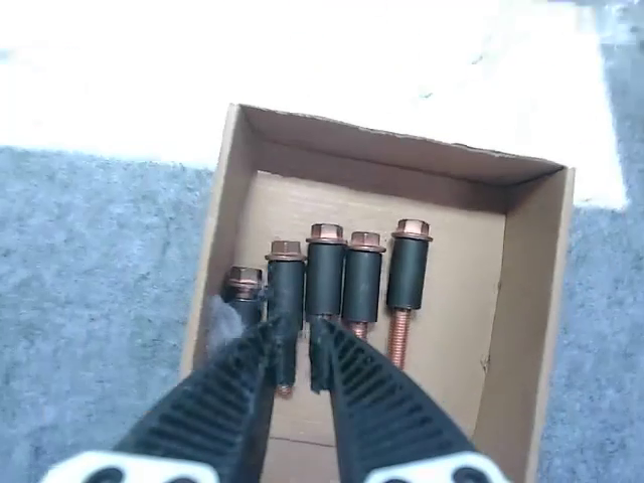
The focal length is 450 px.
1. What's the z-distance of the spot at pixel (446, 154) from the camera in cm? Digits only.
20.9
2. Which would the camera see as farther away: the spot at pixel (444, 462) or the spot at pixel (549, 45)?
spot at pixel (549, 45)
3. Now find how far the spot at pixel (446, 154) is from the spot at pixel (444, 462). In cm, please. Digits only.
15.7
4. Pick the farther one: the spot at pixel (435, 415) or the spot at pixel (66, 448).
spot at pixel (66, 448)
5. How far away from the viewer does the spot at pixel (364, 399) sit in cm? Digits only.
9.6
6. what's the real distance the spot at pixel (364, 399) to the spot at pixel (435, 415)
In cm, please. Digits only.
1.5
